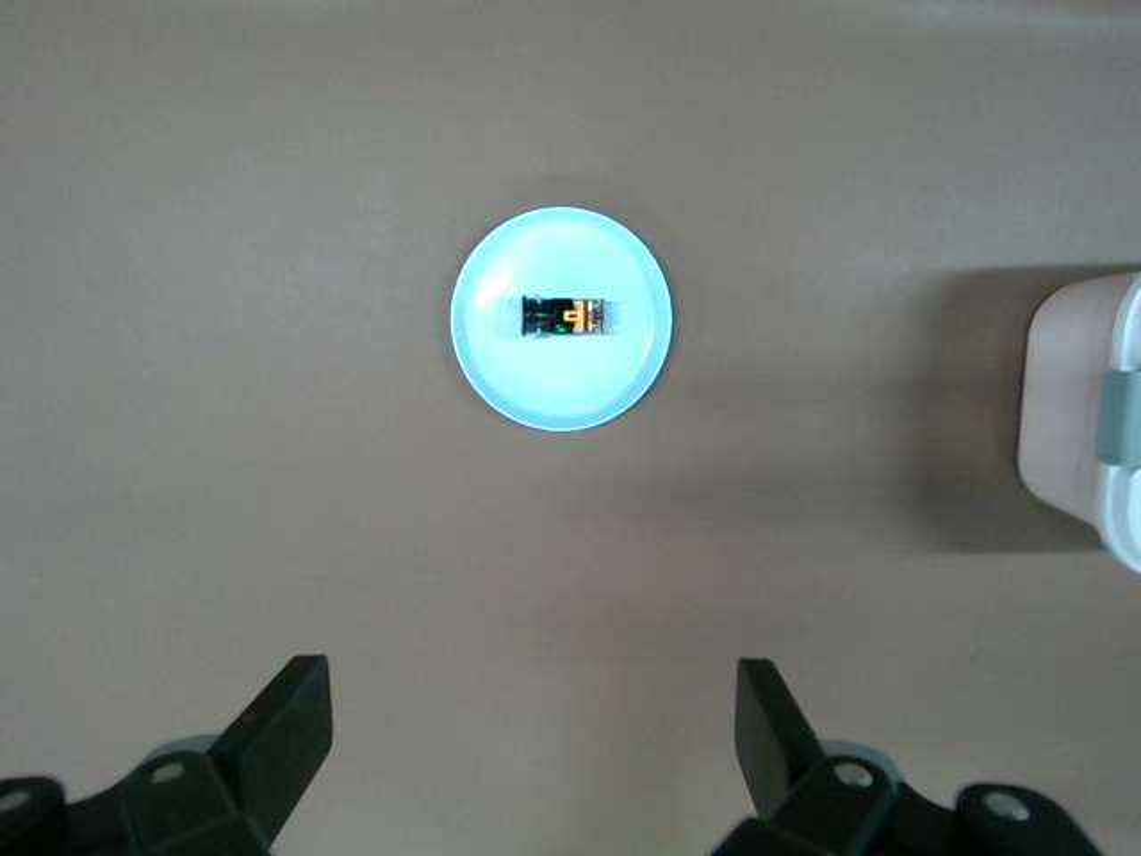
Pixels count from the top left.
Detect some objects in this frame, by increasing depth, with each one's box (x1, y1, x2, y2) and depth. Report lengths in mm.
1. white plastic container: [1018, 273, 1141, 572]; 512 mm
2. light blue plate: [451, 207, 672, 432]; 602 mm

